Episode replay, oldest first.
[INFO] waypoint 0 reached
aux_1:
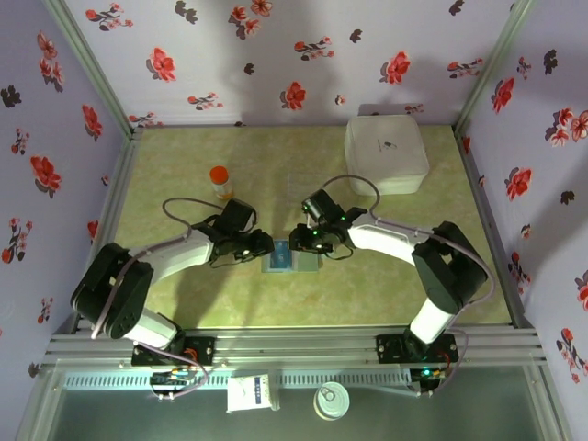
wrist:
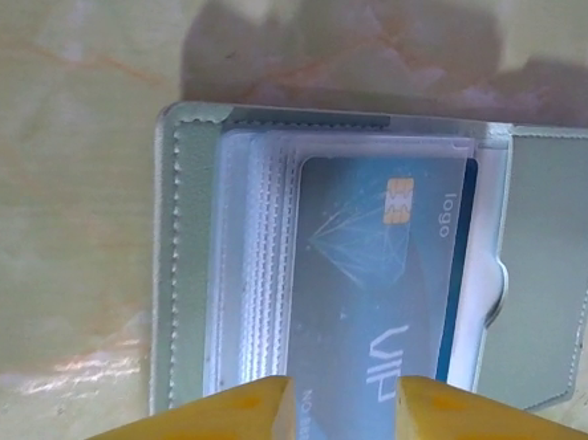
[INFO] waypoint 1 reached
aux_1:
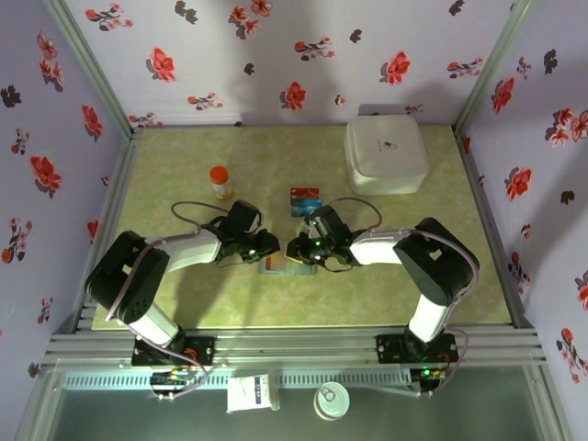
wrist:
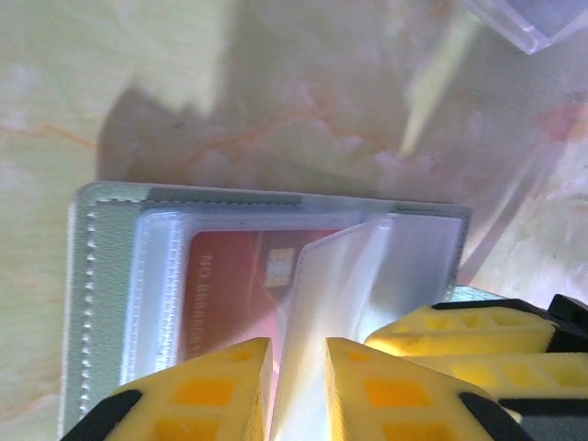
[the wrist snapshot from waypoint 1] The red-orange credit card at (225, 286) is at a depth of 3.5 in.
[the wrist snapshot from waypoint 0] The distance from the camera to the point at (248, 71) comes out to 4.4 in.
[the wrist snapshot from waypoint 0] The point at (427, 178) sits 5.0 in from the camera.
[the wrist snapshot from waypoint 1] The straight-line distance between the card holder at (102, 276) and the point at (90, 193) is 0.7 in.
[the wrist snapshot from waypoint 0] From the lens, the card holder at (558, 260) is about 6.8 in away.
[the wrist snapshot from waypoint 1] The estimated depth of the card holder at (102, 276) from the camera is 2.9 in.
